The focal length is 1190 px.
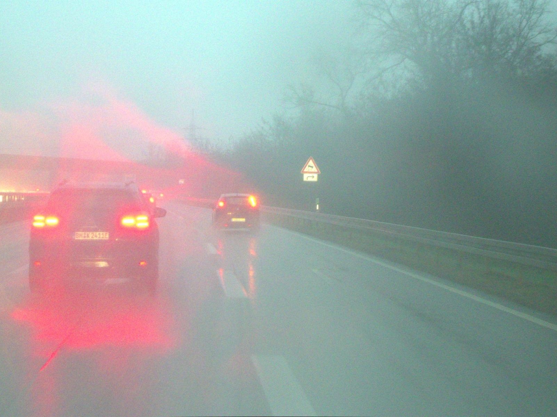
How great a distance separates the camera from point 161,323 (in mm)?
15720

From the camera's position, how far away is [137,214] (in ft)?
52.2

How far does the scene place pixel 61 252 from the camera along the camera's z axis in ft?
51.9

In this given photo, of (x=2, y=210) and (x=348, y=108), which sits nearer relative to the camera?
(x=2, y=210)

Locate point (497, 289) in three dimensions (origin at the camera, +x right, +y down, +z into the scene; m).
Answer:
(3.44, 1.26, 18.74)

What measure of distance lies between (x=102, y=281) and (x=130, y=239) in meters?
0.66

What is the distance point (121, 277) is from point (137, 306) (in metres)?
0.44

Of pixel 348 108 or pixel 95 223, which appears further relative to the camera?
pixel 348 108

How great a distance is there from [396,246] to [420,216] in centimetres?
162

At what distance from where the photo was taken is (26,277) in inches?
623

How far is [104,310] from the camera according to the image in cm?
1577

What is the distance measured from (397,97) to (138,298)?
35582 mm

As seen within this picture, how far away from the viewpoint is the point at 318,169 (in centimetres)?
5049

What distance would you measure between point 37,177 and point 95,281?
1.57 metres

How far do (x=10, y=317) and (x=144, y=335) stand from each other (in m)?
1.77

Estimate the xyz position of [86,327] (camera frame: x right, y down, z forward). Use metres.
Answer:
(-2.54, 1.57, 15.79)

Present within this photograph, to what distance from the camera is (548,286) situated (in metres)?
18.8

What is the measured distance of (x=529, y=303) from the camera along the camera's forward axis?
54.0 ft

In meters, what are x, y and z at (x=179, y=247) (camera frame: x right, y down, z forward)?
(-1.33, 0.52, 16.07)

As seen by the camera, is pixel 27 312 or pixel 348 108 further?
pixel 348 108

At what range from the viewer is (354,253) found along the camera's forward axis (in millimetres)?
50416
